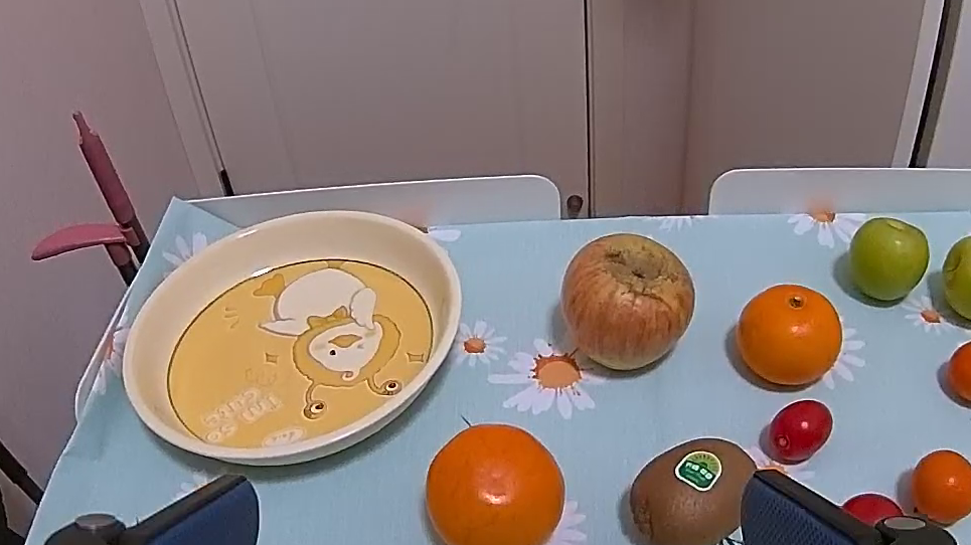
[request] To bring the large orange located at (495,491) into the middle of the view after focusing on the kiwi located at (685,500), should I tell the operator to pan right or left?
[reply] left
[request] Which way must the camera pan, left or right, for the kiwi to leave the frame without ever passing the middle?
[reply] left
